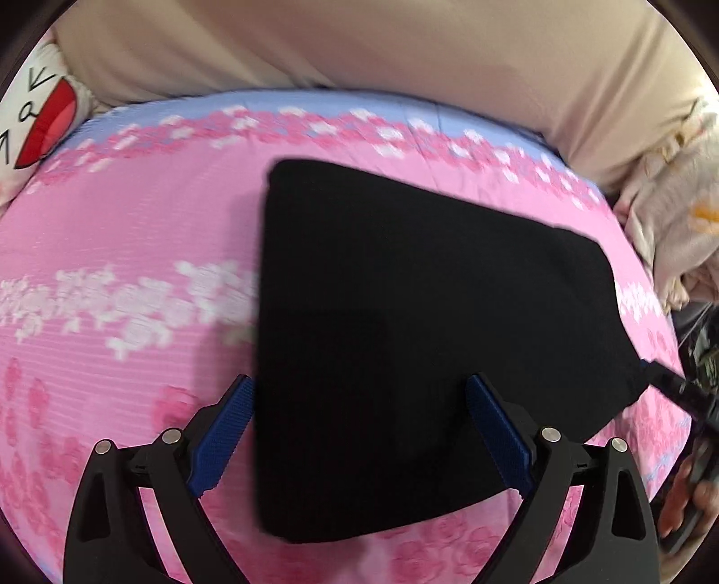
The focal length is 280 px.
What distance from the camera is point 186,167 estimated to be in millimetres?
224

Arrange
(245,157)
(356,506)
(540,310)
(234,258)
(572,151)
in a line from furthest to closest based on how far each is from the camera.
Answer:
(572,151) → (245,157) → (234,258) → (540,310) → (356,506)

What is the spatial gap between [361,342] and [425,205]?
103 millimetres

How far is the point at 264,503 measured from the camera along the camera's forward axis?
0.10 meters

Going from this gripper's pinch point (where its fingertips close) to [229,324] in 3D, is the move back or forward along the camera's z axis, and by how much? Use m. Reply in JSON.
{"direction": "forward", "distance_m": 0.024}

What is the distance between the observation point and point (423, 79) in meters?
0.33

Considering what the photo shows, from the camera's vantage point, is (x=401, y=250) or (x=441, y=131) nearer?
(x=401, y=250)

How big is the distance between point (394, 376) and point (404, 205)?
0.11 meters

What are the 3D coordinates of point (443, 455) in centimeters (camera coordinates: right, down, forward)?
(3.9, 7.1, 11.2)

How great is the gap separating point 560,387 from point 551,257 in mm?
101

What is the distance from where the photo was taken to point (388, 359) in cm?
12.7

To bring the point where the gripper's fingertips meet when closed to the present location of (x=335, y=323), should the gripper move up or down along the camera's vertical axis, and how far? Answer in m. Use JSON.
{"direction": "up", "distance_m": 0.025}

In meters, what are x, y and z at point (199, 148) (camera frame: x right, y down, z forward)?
(-0.186, -0.177, 0.245)

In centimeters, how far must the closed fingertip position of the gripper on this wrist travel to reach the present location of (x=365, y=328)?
2.3

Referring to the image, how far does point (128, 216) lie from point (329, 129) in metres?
0.26

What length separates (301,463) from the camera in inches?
4.12

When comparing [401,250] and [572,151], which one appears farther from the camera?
[572,151]

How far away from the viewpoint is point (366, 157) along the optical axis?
28.2cm

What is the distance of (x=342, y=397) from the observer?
0.385 ft

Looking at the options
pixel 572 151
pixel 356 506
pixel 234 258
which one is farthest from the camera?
pixel 572 151

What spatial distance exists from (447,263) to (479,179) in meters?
0.23

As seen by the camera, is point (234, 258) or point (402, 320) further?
point (234, 258)

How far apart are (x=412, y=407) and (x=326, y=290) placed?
70 millimetres

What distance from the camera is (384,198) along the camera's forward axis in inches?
6.65

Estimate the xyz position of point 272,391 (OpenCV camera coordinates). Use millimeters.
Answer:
(-40, 40, 116)

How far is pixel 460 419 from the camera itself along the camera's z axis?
0.393ft

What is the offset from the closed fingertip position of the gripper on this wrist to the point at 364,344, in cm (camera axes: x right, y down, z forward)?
(0.2, -1.5, -0.2)
